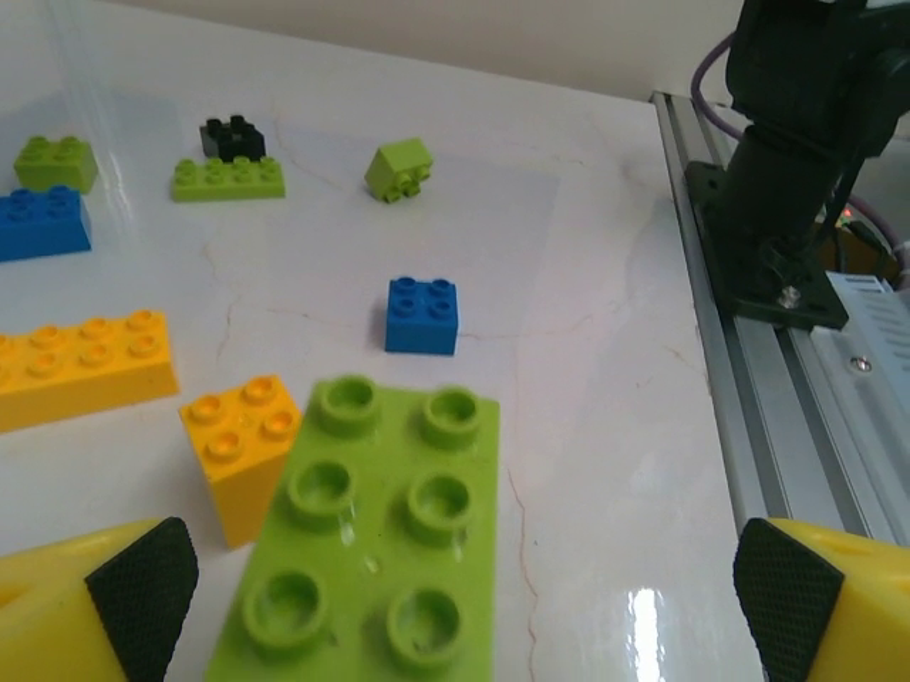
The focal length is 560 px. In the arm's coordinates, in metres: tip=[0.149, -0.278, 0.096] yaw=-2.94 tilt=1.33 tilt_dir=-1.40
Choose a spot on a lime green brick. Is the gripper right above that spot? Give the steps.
Lime green brick: pixel (373, 554)
Spot straight below the gripper: (465, 548)
Offset right in the picture: about -0.014 m
Offset up in the picture: about -0.012 m
Picture right, in the arm's axes = (cos(yaw), sin(yaw)) = (cos(-2.94), sin(-2.94)) = (-0.980, -0.200)
Picture up, in the arm's axes = (-sin(yaw), cos(yaw)) = (0.200, -0.980)
Move = offset right * picture right + offset up * picture up = -0.014 * (-0.980, -0.200) + (-0.012) * (0.200, -0.980) = (0.011, 0.015) m
New position = tip + move = (0.149, -0.278) + (0.011, 0.015) = (0.160, -0.263) m
Distance to move = sqrt(0.011^2 + 0.015^2) = 0.019 m
Lined up (within 0.02 m)? 0.019 < 0.02, so yes
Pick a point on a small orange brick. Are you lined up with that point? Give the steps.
Small orange brick: pixel (242, 452)
Spot straight below the gripper: (465, 548)
Offset right in the picture: about -0.059 m
Offset up in the picture: about 0.052 m
Picture right, in the arm's axes = (cos(yaw), sin(yaw)) = (cos(-2.94), sin(-2.94)) = (-0.980, -0.200)
Picture up, in the arm's axes = (-sin(yaw), cos(yaw)) = (0.200, -0.980)
Move = offset right * picture right + offset up * picture up = -0.059 * (-0.980, -0.200) + 0.052 * (0.200, -0.980) = (0.068, -0.039) m
New position = tip + move = (0.149, -0.278) + (0.068, -0.039) = (0.217, -0.317) m
Distance to move = sqrt(0.068^2 + (-0.039)^2) = 0.078 m
Lined up (within 0.02 m)? 0.078 >= 0.02, so no
